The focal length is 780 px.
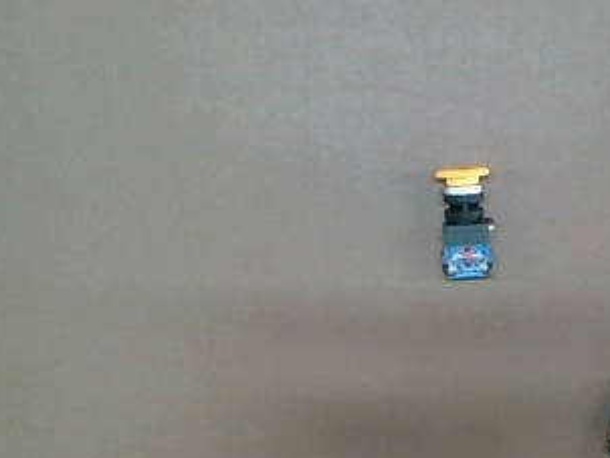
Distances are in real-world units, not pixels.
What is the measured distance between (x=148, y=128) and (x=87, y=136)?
1.82 inches

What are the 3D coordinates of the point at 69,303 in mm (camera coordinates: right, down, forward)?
(-178, 59, 628)

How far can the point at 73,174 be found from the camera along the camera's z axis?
61.8 centimetres

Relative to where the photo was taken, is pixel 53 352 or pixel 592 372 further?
pixel 53 352

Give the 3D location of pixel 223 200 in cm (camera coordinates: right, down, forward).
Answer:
(-5.9, -2.0, 60.4)

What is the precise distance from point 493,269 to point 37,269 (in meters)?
0.348

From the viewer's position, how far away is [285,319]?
0.605 metres

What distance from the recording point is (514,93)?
1.854 ft

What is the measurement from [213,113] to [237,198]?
65 mm

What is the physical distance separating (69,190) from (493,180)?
0.319 meters

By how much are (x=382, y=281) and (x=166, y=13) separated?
0.252 metres

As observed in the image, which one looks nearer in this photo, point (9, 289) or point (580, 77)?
point (580, 77)

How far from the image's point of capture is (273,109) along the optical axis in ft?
1.943

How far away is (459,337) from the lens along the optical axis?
0.586 m

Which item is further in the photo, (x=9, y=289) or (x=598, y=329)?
(x=9, y=289)

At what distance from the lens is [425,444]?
597mm

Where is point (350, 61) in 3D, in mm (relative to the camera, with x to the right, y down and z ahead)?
(35, -122, 581)

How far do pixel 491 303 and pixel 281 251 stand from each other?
0.164 meters

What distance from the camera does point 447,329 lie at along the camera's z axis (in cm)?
58.7

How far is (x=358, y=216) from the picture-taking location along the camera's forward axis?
59.0cm

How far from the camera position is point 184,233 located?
2.002 feet
